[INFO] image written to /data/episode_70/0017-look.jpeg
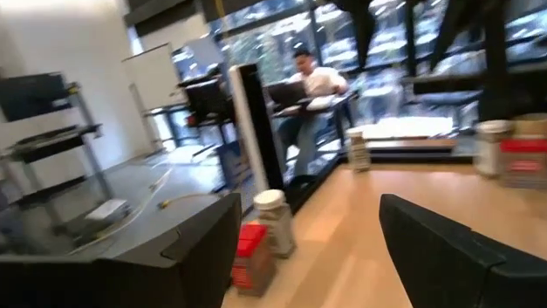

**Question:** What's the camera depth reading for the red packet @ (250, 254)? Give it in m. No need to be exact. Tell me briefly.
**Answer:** It's 0.4 metres away.

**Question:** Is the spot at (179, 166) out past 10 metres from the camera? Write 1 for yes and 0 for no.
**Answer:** 0

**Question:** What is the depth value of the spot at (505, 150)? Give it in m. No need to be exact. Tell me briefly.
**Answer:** The camera is 0.5 metres from the spot at (505, 150).

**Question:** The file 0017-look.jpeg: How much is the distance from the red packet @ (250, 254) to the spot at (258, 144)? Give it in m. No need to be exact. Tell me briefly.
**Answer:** Approximately 1.1 metres.

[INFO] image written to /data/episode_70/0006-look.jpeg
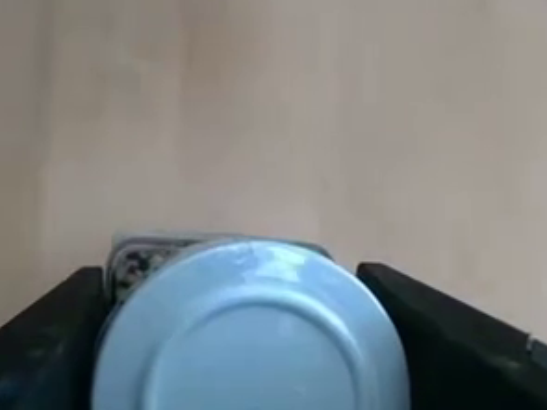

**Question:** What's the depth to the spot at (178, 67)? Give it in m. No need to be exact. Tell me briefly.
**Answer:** Around 0.2 metres.

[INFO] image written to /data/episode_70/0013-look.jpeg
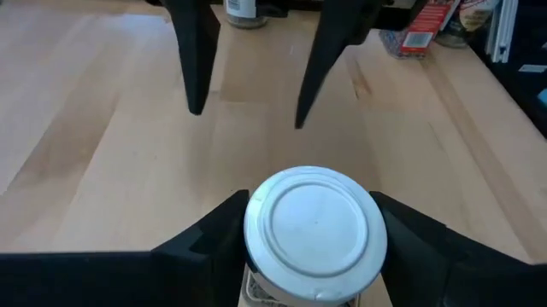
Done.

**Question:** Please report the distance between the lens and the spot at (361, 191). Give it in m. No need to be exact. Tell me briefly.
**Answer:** That's 0.1 metres.

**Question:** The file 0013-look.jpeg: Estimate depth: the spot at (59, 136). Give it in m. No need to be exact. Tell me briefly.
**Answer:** Maybe 0.2 metres.

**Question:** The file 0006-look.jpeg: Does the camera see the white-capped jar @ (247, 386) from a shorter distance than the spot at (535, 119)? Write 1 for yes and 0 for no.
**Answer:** 1

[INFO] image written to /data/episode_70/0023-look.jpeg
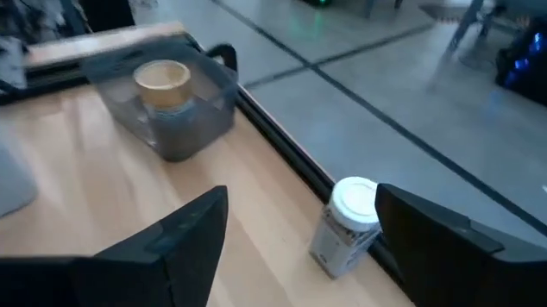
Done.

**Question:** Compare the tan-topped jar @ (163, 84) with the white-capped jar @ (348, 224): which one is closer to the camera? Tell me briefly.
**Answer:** I'd say the white-capped jar.

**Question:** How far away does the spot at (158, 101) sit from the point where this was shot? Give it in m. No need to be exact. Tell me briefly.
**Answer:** About 0.3 metres from the camera.

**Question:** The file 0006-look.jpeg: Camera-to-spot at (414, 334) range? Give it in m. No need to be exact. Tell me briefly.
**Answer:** Roughly 0.1 metres.

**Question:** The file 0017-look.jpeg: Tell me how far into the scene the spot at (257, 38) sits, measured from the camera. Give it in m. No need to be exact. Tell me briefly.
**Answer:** It's 3.7 metres away.

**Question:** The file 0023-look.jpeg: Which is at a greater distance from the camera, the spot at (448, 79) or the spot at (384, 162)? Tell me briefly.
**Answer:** Probably the spot at (448, 79).

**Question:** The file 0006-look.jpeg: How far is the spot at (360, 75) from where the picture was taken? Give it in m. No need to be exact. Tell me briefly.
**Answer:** 0.2 metres or so.

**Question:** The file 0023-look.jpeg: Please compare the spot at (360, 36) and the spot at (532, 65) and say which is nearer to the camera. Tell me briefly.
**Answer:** The closer one is the spot at (532, 65).

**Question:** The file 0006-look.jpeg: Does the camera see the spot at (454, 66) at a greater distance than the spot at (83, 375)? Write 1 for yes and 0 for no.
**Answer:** 1

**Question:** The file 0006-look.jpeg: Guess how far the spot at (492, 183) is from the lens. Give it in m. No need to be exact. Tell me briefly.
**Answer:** It's roughly 0.2 metres from the lens.

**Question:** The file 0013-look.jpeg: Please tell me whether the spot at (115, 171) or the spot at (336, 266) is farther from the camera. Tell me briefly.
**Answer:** the spot at (115, 171)

